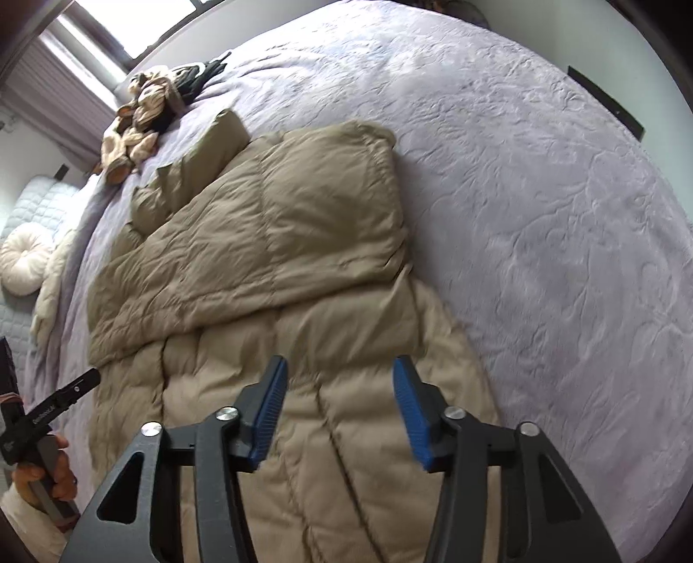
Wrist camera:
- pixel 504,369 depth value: 140 mm
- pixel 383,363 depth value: 153 mm
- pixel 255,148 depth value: 264 mm
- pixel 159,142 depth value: 563 mm
